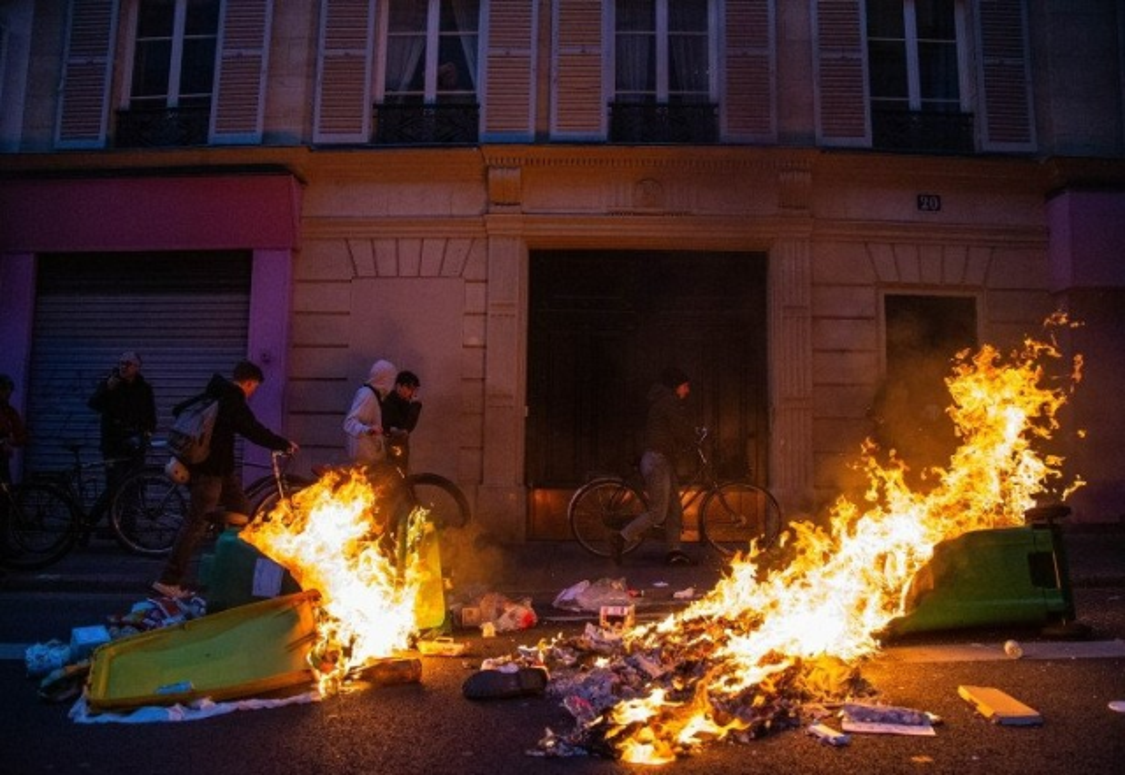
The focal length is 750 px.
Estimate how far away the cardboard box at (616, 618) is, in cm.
520.3
